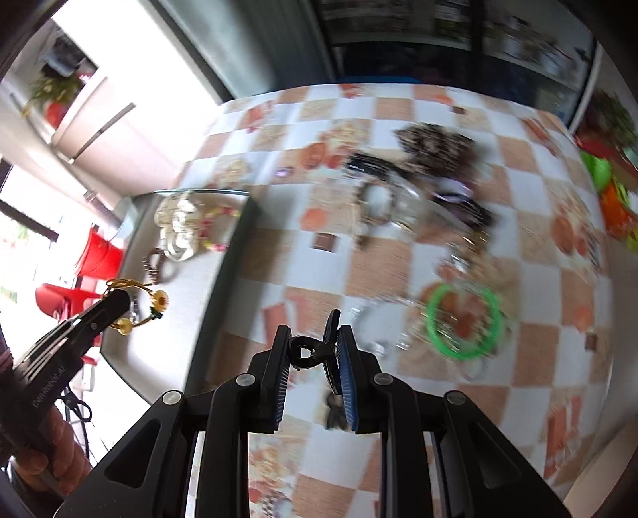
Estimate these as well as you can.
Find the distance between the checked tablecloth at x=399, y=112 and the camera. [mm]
301 mm
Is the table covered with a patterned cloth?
Yes, a patterned cloth covers the table.
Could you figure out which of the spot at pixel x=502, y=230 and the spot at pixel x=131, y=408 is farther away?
the spot at pixel x=131, y=408
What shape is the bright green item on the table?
It is a round ring.
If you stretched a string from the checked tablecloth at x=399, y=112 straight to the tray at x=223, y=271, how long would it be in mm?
338 mm
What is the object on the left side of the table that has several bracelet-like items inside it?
It is a shallow, open tray.
